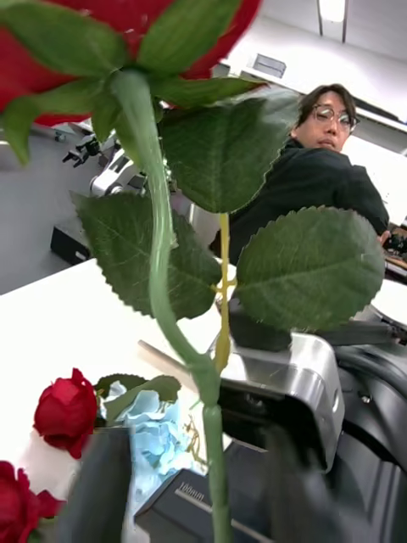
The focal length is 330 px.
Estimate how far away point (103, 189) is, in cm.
191.1
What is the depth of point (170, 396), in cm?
35.2
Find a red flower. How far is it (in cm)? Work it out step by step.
Pixel: (64, 413)
Endpoints: (51, 445), (84, 377)
Apparent size = √((84 − 51)² + (445 − 377)²) = 76 px
True size ≈ 8.3 cm
Distance from the camera = focal length × true size ÷ apparent size = 330 × 8.3 ÷ 76 = 36.0 cm
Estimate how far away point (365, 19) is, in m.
4.134
